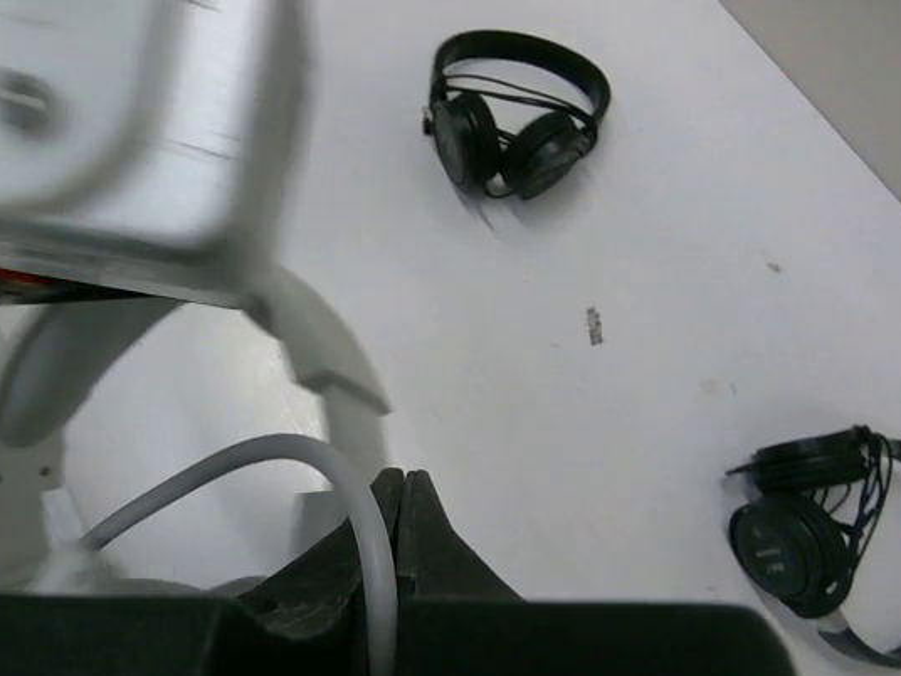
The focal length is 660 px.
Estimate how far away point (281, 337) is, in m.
0.167
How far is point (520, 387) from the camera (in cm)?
48.7
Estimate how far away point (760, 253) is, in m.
0.542
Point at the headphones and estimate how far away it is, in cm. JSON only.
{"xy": [533, 158], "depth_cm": 48.8}
